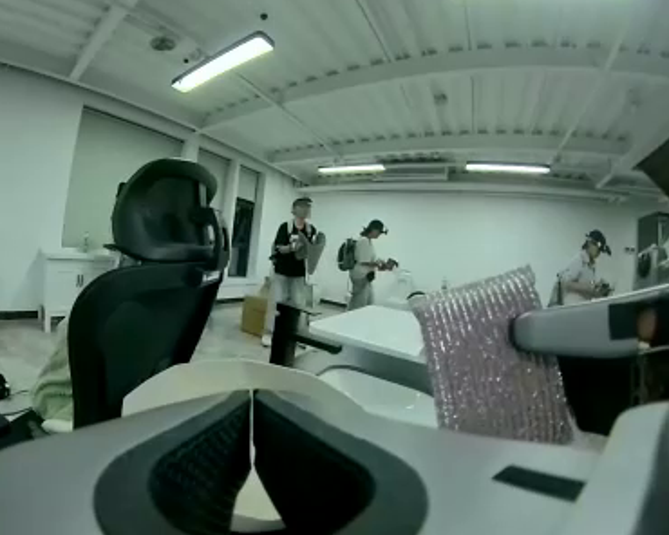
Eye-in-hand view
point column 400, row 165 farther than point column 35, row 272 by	9.5 ft
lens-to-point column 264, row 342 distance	9.4 ft
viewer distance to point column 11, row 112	3.9 ft
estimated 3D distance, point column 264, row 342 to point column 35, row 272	8.7 ft
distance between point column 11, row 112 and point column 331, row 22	10.4 ft
